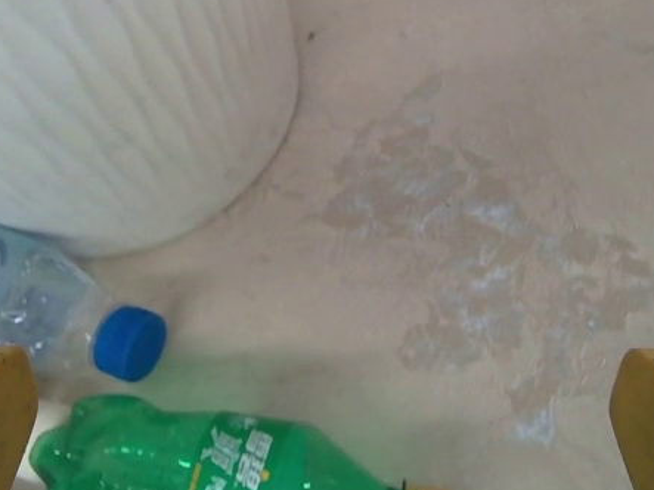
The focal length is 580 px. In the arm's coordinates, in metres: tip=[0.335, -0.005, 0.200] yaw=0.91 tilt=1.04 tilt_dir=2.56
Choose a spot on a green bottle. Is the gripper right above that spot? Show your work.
Green bottle: at (126, 461)
Going straight down, the gripper lands at: (387, 475)
Offset right in the image ≈ -0.095 m
Offset up in the image ≈ 0.001 m
Image right, in the arm's axes = (cos(yaw), sin(yaw)) = (cos(0.91), sin(0.91)) = (0.614, 0.790)
Image up, in the arm's axes = (-sin(yaw), cos(yaw)) = (-0.790, 0.614)
Move = offset right × image right + offset up × image up = -0.095 × (0.614, 0.790) + 0.001 × (-0.790, 0.614) = (-0.059, -0.074) m
New position = tip + move = (0.335, -0.005) + (-0.059, -0.074) = (0.276, -0.079) m
Length of the move = √((-0.059)² + (-0.074)²) = 0.095 m
Lined up (within 0.02 m)? 0.095 ≥ 0.02, so no
